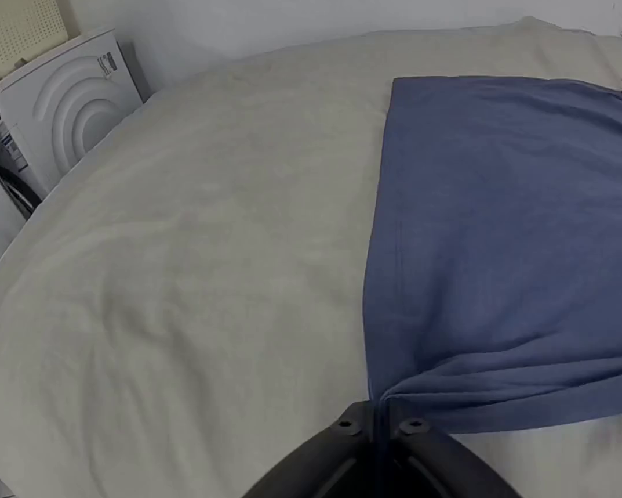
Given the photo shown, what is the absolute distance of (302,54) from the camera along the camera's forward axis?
783mm

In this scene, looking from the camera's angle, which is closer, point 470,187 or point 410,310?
point 410,310

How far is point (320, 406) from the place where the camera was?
0.550 feet

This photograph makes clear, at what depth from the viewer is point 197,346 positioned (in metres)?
0.22

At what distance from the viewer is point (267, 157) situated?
376mm

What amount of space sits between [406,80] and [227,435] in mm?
466

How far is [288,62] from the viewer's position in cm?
74.2

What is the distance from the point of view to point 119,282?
30.0 cm

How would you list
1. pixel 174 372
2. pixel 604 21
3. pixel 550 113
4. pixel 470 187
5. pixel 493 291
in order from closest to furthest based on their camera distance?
pixel 493 291, pixel 174 372, pixel 470 187, pixel 550 113, pixel 604 21

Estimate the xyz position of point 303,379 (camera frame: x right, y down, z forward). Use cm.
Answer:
(-0.6, 7.5, 18.2)

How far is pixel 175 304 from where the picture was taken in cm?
25.5

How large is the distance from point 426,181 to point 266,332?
0.551ft

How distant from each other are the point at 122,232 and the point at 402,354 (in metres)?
0.35

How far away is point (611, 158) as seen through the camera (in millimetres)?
206

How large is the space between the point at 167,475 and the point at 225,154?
0.36 m

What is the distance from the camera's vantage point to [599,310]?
0.441 feet

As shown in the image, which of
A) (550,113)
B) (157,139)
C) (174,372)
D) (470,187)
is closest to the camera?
(174,372)

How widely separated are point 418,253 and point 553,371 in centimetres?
10.9

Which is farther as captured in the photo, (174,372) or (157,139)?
(157,139)

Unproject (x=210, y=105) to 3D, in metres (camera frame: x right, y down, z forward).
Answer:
(-0.212, -0.285, 0.616)

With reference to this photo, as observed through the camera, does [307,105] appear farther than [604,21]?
No

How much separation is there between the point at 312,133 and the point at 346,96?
4.32 inches

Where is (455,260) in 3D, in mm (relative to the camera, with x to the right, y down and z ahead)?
(89, 7, 190)
